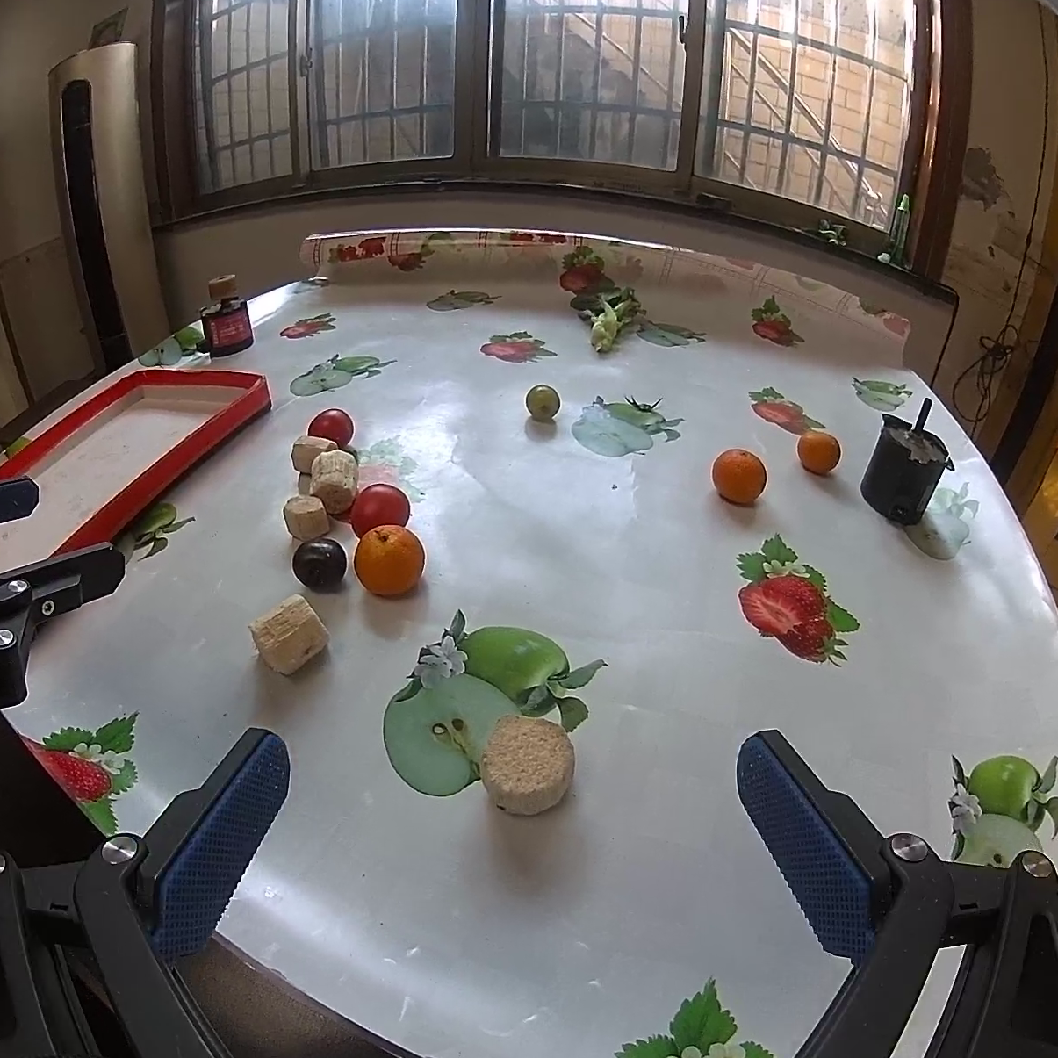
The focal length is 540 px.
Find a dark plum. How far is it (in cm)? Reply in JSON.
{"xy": [319, 561], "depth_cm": 25.6}
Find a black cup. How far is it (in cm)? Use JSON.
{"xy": [905, 475], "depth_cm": 30.4}
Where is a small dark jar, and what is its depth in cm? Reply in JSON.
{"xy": [228, 321], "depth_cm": 50.1}
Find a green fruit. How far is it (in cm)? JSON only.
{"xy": [543, 400], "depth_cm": 38.3}
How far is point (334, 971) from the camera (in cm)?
14.1
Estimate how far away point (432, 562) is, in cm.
28.5
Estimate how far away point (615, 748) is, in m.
0.21
